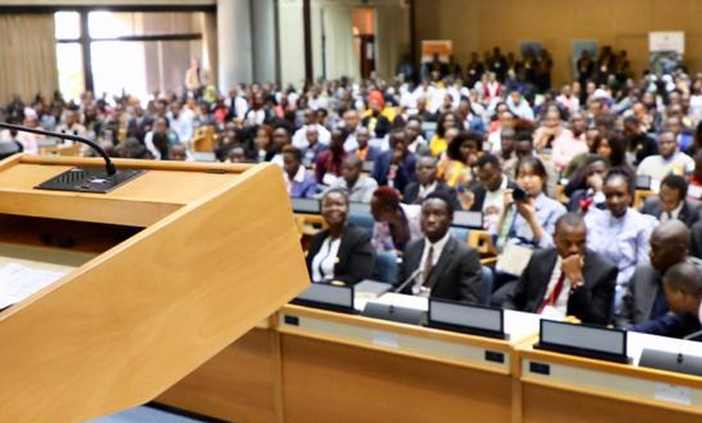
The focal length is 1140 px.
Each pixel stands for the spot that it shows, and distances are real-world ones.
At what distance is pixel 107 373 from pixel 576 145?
964cm

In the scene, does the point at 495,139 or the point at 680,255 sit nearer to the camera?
the point at 680,255

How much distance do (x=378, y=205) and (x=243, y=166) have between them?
492 centimetres

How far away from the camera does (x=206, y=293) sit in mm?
1522

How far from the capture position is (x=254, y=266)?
5.23 ft

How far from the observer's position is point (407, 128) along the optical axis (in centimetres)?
1105

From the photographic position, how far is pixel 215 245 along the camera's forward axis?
1.53 m

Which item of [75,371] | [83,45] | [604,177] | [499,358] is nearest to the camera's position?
[75,371]

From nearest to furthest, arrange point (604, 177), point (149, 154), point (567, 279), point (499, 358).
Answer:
point (499, 358)
point (567, 279)
point (604, 177)
point (149, 154)

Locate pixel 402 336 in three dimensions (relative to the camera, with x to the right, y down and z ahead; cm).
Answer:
(21, 50, 452)

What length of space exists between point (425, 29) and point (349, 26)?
2.88 meters

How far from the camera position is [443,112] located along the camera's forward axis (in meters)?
14.6

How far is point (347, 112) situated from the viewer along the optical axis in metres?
13.9

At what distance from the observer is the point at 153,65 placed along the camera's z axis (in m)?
22.8

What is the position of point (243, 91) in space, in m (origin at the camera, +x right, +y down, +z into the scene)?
(-1.78, -1.97, 18.92)

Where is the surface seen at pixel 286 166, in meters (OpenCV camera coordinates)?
(-0.51, -0.35, 9.08)

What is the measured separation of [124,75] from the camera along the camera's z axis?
2232 centimetres

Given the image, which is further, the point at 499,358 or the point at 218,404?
the point at 218,404

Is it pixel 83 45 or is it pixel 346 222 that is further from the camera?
pixel 83 45

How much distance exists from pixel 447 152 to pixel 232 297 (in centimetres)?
868

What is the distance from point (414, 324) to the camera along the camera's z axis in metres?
4.52

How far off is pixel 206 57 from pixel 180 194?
20942 mm

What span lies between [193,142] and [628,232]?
985 cm
